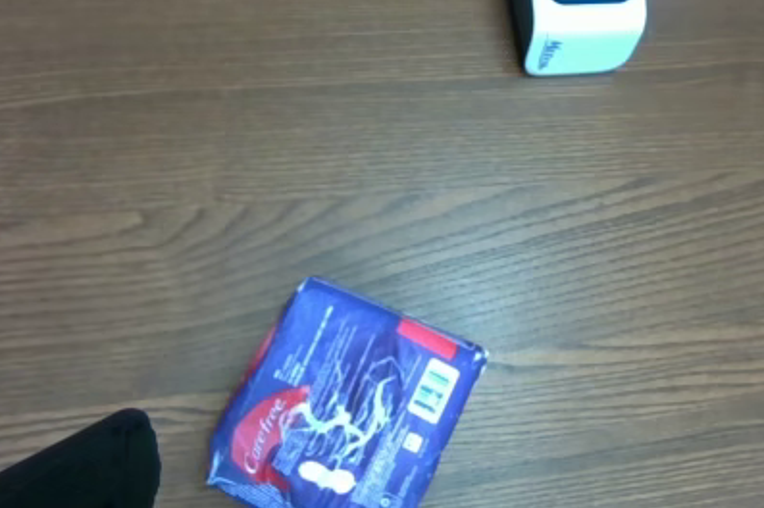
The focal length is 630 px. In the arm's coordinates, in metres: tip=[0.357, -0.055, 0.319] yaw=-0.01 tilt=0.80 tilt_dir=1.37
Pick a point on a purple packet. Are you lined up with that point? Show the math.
Purple packet: pixel (345, 406)
Where the gripper would land if lowered straight down: (379, 439)
Gap right in the picture: about -0.019 m
Gap up in the picture: about 0.016 m
Picture right, in the arm's axes = (cos(yaw), sin(yaw)) = (cos(-0.01), sin(-0.01)) = (1.000, -0.010)
Picture up, in the arm's axes = (-sin(yaw), cos(yaw)) = (0.010, 1.000)
Move = gap right * picture right + gap up * picture up = -0.019 * (1.000, -0.010) + 0.016 * (0.010, 1.000) = (-0.019, 0.016) m
Target = tip + move = (0.357, -0.055) + (-0.019, 0.016) = (0.338, -0.039) m
Length of the move = sqrt((-0.019)^2 + 0.016^2) = 0.025 m
Lined up (within 0.02 m)? 0.025 >= 0.02, so no
